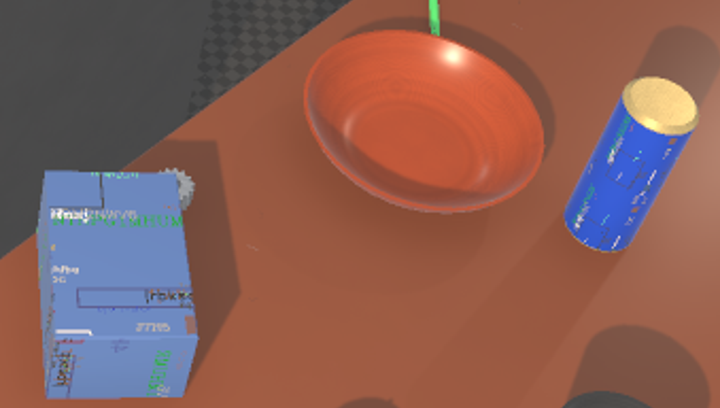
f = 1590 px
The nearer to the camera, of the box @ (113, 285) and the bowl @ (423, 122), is the box.
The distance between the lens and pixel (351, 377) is 104.5 centimetres.
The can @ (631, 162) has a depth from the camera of 109.7 centimetres.
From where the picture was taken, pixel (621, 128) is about 108.9 centimetres away.
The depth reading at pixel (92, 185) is 101.2 centimetres.
